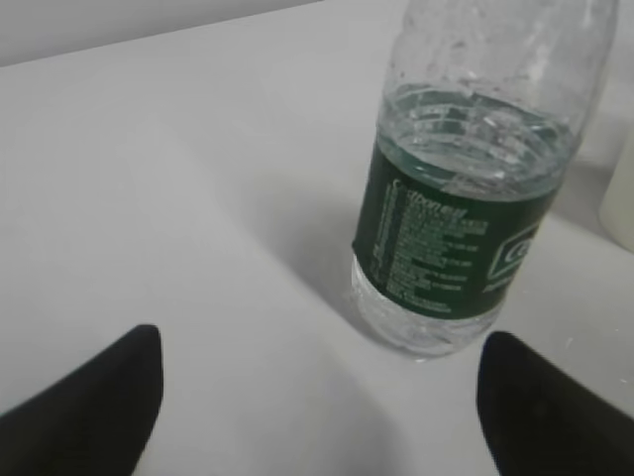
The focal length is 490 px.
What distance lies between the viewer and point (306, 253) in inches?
8.80

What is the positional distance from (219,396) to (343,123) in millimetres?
202

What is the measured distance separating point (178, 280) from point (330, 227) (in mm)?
76

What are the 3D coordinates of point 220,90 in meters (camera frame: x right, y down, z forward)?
(-0.068, -0.092, 0.343)

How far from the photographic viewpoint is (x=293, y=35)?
433 mm

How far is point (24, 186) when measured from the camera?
0.810 ft

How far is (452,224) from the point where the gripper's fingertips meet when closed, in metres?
0.053

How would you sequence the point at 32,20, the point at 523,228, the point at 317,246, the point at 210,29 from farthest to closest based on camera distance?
the point at 210,29 → the point at 32,20 → the point at 317,246 → the point at 523,228

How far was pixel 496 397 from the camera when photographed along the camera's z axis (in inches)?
4.29

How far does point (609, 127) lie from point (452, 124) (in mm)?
259

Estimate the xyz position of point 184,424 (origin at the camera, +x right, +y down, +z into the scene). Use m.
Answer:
(-0.043, 0.066, 0.159)

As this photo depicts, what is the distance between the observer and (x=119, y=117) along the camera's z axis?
0.306 m

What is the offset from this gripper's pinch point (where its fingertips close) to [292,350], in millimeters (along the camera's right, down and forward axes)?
(-11, 17, 63)

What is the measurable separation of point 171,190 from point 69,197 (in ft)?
0.159

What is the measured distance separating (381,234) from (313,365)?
0.057m

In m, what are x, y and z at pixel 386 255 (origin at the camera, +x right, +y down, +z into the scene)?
(0.023, 0.011, 0.163)

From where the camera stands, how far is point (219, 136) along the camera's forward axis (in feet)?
0.975

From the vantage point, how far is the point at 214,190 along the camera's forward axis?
0.255m

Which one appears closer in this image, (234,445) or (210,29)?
(234,445)

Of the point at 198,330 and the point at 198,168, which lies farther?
the point at 198,168

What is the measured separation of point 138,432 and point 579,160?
29.1cm

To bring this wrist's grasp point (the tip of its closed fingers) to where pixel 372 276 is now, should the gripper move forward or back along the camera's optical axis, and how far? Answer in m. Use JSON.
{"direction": "forward", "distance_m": 0.053}

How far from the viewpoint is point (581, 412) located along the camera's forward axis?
84 millimetres

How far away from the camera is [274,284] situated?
0.208 meters

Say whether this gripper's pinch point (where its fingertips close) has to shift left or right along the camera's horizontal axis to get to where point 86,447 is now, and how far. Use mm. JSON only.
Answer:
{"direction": "left", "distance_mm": 41}

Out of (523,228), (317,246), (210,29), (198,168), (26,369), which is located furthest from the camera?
(210,29)

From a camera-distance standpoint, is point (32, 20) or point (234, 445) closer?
point (234, 445)
